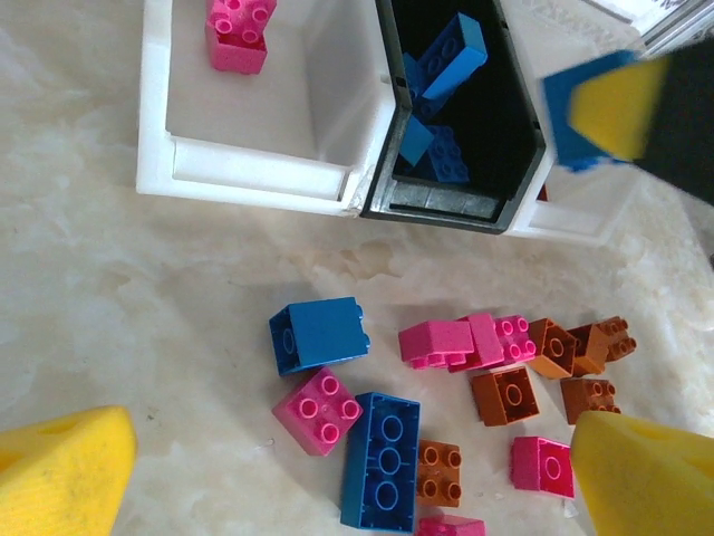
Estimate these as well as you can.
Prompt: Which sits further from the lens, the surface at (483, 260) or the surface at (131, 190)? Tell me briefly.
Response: the surface at (483, 260)

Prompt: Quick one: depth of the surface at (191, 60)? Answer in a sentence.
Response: The camera is 0.273 m from the surface at (191, 60).

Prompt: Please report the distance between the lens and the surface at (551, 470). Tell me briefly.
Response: Around 0.271 m.

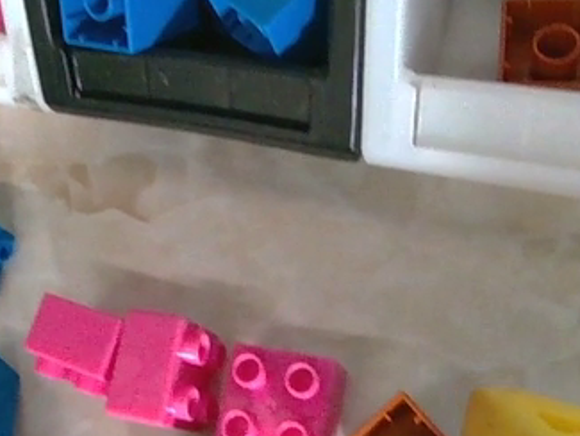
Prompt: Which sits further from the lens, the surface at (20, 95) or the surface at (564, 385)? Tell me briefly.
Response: the surface at (20, 95)

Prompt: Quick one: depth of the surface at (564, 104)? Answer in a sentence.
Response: The camera is 0.188 m from the surface at (564, 104).

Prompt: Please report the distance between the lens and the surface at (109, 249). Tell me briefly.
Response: Around 0.260 m.

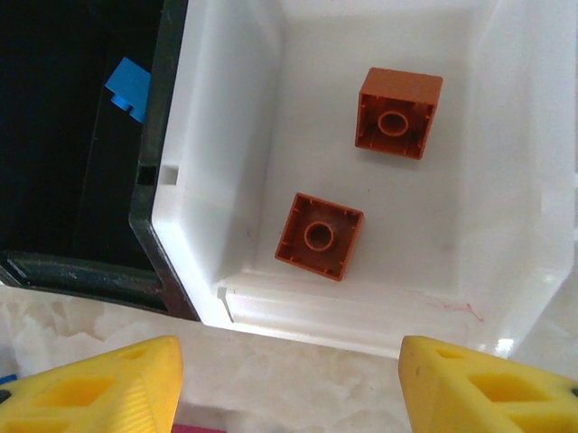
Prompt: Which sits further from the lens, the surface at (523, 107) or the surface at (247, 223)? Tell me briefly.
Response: the surface at (247, 223)

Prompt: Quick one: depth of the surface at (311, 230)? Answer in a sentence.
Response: The camera is 0.160 m from the surface at (311, 230).

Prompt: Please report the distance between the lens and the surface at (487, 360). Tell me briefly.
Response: Around 0.075 m.

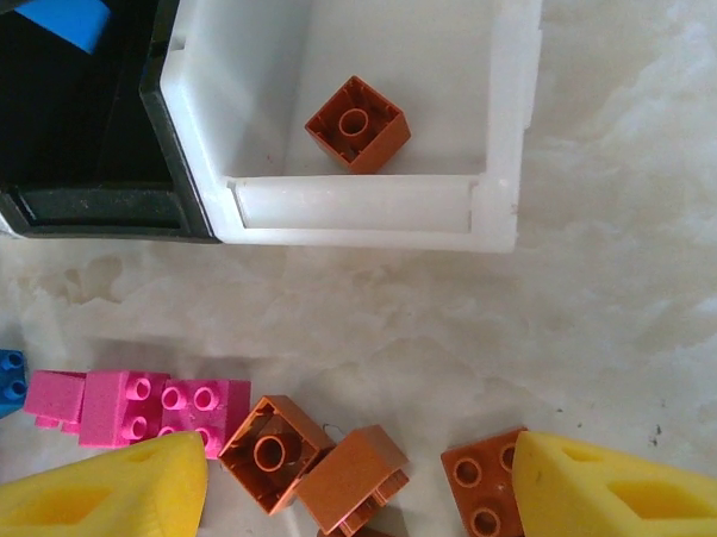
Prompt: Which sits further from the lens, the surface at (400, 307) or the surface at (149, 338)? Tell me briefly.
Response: the surface at (149, 338)

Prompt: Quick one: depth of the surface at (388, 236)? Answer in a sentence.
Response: The camera is 0.175 m from the surface at (388, 236).

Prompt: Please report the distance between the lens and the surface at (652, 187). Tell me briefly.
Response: Around 0.182 m.

